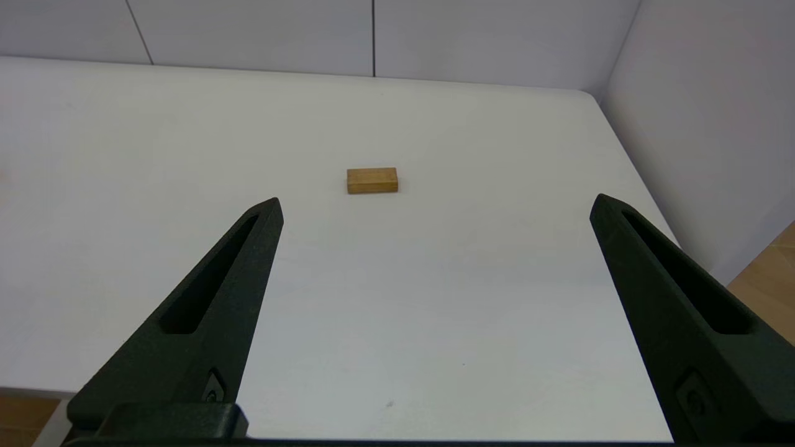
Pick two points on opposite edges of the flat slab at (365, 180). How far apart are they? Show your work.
Real span ≈ 5.8 cm
Endpoints: (346, 182), (398, 179)
Span in the image = √((398 - 346)² + (182 - 179)²) = 52 px
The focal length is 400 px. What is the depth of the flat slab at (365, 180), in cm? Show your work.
Depth = focal length × real span / span in the image = 400 × 5.8 / 52 = 44.6 cm
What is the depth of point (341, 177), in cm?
47.4
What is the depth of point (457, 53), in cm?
63.1
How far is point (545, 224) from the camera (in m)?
0.421
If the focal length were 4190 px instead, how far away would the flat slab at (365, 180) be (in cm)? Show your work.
Depth = focal length × real span / span in the image = 4190 × 5.8 / 52 = 467.3 cm
